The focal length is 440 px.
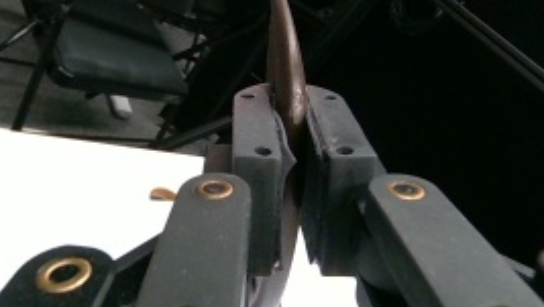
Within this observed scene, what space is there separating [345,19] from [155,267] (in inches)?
53.28

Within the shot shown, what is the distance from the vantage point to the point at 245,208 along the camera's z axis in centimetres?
7.2

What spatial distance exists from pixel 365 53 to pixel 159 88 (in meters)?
0.641

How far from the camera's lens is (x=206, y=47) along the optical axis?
1228mm

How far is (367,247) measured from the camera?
8.2cm

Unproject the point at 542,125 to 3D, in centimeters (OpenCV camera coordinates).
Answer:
(64.0, -6.9, 106.1)

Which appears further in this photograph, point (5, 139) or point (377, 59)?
point (377, 59)

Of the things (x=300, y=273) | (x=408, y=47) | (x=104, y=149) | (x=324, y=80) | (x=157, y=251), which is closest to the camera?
(x=157, y=251)

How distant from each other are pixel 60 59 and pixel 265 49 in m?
0.694

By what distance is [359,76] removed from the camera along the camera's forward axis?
1.378m

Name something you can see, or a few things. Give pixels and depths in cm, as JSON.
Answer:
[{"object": "blade", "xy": [286, 64], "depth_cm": 10.3}]

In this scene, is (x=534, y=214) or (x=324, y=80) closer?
(x=534, y=214)

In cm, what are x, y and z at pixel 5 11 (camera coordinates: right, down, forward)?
(-101.3, -54.0, 160.1)

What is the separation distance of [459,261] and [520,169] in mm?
1178

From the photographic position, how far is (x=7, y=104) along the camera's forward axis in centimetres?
130.9

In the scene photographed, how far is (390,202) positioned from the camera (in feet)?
0.239

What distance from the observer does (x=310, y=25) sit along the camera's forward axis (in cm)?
137.1

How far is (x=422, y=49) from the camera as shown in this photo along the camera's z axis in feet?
4.100
